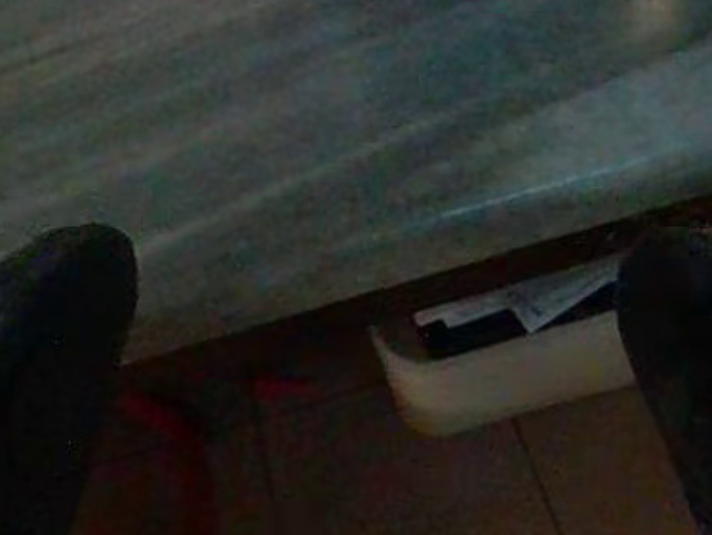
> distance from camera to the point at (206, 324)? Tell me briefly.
From the lens, the point at (206, 324) is about 5.5 in away.
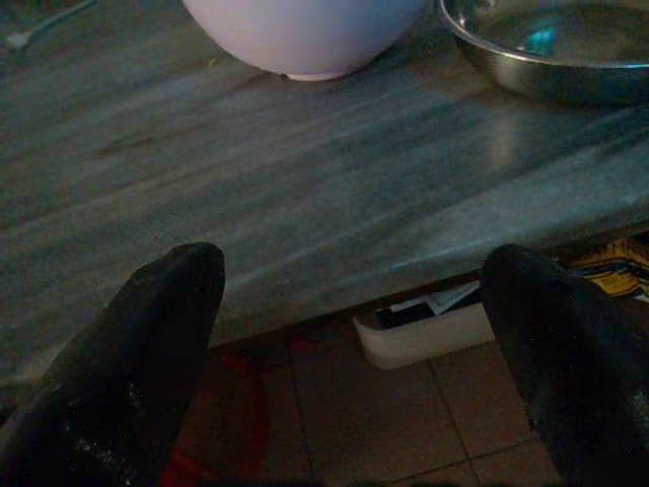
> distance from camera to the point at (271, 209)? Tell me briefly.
From the lens, the point at (271, 209) is about 6.4 in away.
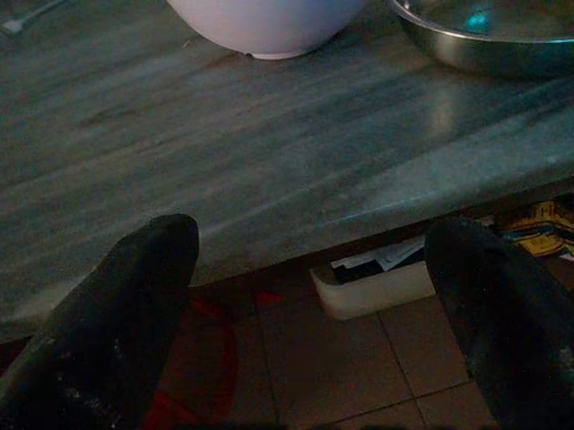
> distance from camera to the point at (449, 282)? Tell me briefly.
From the lens, the point at (449, 282) is about 3.4 in away.
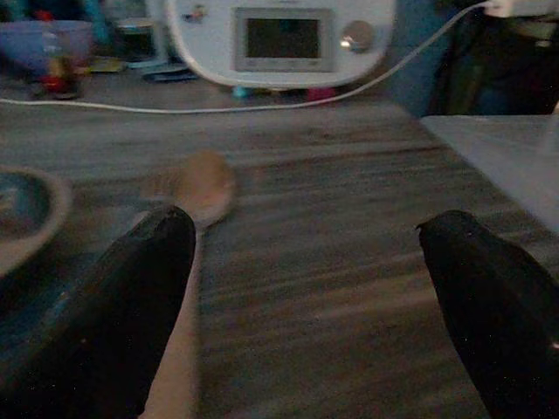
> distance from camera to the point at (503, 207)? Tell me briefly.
From the lens, the point at (503, 207) is about 9.2 in away.
